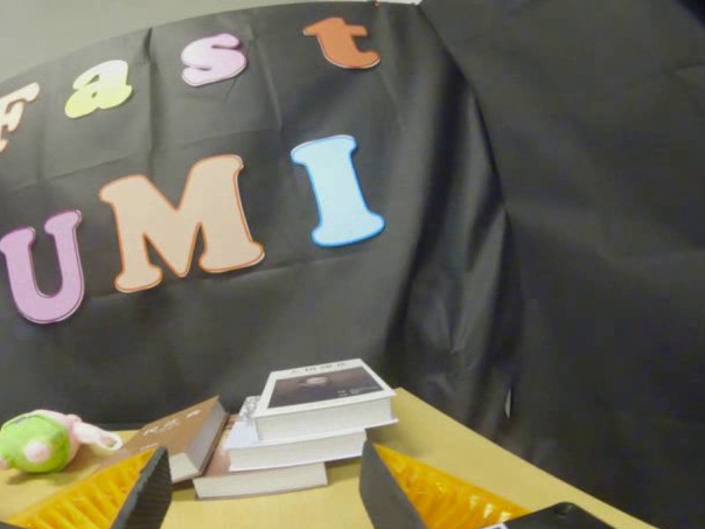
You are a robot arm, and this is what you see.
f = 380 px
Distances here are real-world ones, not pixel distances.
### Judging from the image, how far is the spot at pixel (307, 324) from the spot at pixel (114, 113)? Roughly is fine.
90cm

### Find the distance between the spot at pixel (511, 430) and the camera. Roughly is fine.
94cm

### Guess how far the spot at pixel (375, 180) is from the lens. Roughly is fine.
96cm

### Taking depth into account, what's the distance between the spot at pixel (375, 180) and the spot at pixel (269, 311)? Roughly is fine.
46cm

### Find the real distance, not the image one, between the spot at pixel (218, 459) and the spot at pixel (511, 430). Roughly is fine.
87cm

